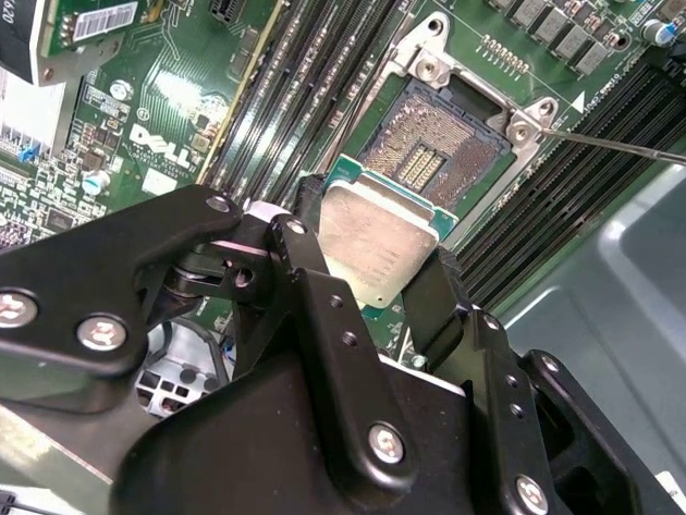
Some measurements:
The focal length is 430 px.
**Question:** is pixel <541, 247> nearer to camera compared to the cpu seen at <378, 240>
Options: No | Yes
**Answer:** No

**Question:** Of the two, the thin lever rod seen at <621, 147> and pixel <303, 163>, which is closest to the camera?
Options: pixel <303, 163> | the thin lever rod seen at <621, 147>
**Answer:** the thin lever rod seen at <621, 147>

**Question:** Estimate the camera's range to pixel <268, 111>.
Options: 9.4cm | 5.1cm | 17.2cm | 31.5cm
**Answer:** 17.2cm

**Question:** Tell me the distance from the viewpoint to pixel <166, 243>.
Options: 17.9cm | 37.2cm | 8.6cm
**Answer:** 8.6cm

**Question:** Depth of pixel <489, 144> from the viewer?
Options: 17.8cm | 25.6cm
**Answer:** 17.8cm

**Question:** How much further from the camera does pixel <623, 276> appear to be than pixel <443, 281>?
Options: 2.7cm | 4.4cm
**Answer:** 4.4cm

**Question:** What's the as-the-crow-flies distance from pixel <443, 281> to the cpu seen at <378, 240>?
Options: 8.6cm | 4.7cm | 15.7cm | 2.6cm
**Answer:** 2.6cm

